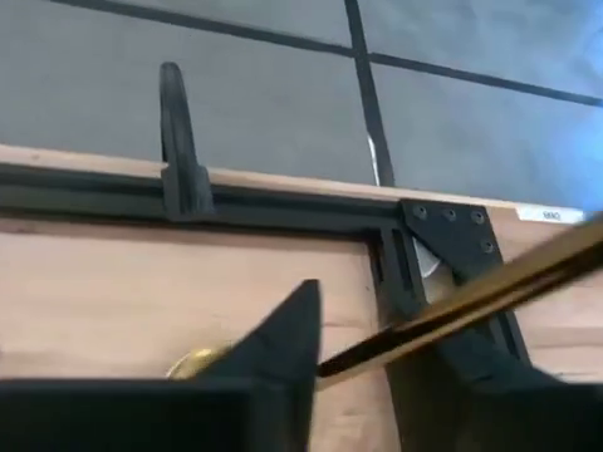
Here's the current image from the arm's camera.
What depth does the camera see the spot at pixel <459, 157> at? (in feet) No need to be exact. Answer: Estimated at 5 ft.
Of the spot at pixel <138, 211> and the spot at pixel <265, 163>, is the latter farther from the camera? True or false? Answer: true
what is distance of the spot at pixel <398, 170> to the camera
(in feet) No need to be exact. Answer: Depth: 5 ft.
Give me the direct distance from the spot at pixel <459, 157> to the spot at pixel <280, 354>. (in feet) No need to be exact. Answer: That's roughly 6 ft.
Find which of the spot at pixel <280, 354> and the spot at pixel <469, 92> lies farther from the camera. Answer: Probably the spot at pixel <469, 92>.
Estimate depth: the spot at pixel <324, 153>. (in feet) No need to be exact. Answer: I'd estimate 5 ft.
